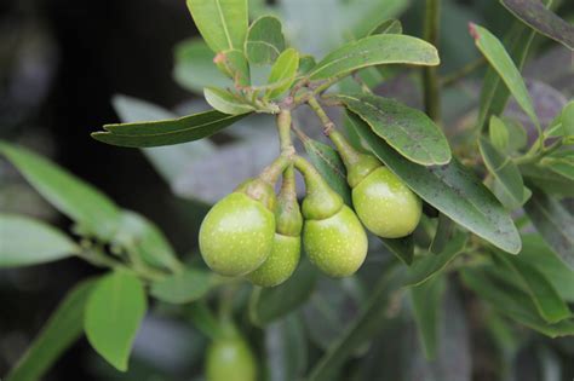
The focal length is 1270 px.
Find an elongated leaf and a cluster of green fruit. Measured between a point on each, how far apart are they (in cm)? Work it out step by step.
Elongated leaf: at (451, 192), depth: about 34.5 cm
Cluster of green fruit: at (316, 223), depth: about 34.1 cm
Difference in the image plane: about 3.7 cm
Depth difference = 34.5 - 34.1 = 0.4 cm
Straight-line distance = sqrt(difference in the image plane^2 + depth difference^2) = sqrt(3.7^2 + 0.4^2) = 3.7 cm
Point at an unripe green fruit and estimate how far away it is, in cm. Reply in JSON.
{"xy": [236, 235], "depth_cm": 32.3}
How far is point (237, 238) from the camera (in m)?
0.32
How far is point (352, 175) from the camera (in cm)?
34.8
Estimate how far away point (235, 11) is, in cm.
34.5
